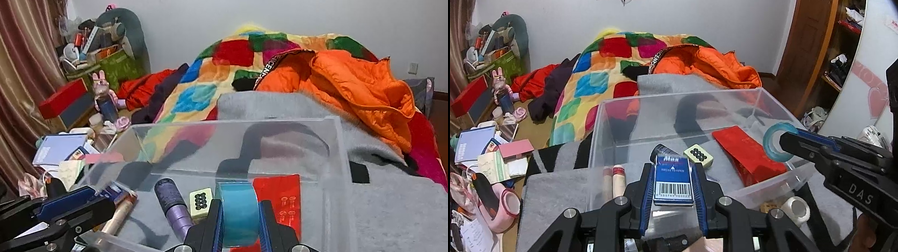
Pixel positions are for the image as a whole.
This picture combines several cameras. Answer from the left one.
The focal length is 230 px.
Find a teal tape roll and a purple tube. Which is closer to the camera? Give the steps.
Teal tape roll: pixel (238, 216), depth ≈ 11.2 cm
Purple tube: pixel (174, 205), depth ≈ 22.4 cm
Comparison: 11.2 < 22.4
Answer: teal tape roll
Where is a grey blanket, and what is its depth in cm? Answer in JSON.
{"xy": [391, 209], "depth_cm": 19.2}
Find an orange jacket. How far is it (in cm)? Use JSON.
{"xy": [353, 83], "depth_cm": 39.2}
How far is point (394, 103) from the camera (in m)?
0.443
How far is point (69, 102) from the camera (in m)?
0.967
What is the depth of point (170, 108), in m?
0.691
